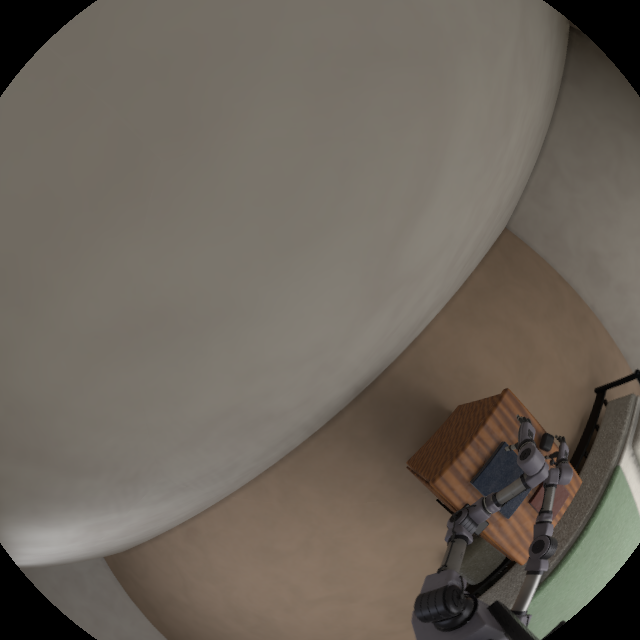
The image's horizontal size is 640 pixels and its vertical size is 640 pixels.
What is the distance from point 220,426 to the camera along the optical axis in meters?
0.393

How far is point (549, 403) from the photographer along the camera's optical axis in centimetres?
131.5

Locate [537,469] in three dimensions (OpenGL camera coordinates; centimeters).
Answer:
(61.2, -42.1, -35.8)

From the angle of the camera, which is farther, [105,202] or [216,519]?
[216,519]

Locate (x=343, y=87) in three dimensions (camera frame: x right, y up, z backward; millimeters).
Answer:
(18, 179, -117)

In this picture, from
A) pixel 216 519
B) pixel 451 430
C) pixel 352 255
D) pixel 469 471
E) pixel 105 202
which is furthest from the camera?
pixel 216 519

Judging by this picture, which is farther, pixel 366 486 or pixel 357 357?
pixel 366 486

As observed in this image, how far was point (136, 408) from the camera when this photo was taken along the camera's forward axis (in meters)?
0.200

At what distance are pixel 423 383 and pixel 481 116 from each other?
1736 millimetres

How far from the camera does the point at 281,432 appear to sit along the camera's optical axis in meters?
0.806

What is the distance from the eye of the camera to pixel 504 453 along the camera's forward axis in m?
0.689

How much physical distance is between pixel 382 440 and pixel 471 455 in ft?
2.804

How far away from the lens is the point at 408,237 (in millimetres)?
384

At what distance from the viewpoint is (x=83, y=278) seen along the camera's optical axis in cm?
9.4

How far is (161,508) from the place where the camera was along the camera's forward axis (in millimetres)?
563

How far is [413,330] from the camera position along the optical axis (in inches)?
53.26

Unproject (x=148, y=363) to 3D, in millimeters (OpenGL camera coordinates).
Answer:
(-163, -41, -180)

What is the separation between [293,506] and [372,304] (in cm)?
173.2

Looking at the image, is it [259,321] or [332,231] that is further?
[259,321]

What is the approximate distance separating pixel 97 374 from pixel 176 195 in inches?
6.62

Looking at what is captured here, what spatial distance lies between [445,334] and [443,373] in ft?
1.112

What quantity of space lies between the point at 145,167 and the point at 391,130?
0.732ft

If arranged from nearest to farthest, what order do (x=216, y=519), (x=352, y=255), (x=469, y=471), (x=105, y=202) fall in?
(x=105, y=202), (x=352, y=255), (x=469, y=471), (x=216, y=519)
